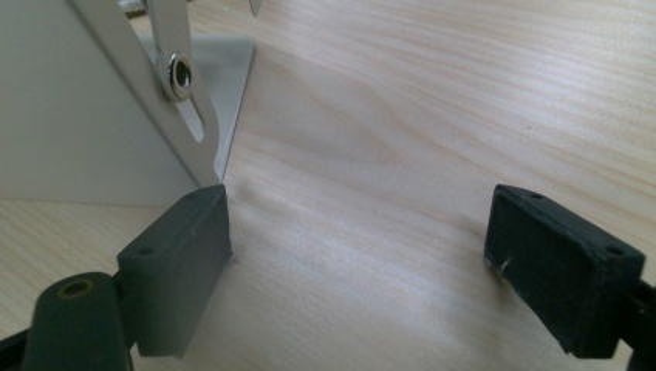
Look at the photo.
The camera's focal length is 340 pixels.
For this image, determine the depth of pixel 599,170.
It's 4.6 in away.

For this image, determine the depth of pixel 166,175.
It's 3.5 in away.

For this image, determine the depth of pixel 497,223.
It's 3.3 in away.

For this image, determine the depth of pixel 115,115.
It's 2.7 in away.

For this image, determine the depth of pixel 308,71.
It's 5.5 in away.

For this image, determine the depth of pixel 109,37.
It's 2.2 in away.

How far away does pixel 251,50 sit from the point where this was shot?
The camera is 5.7 in from pixel 251,50.

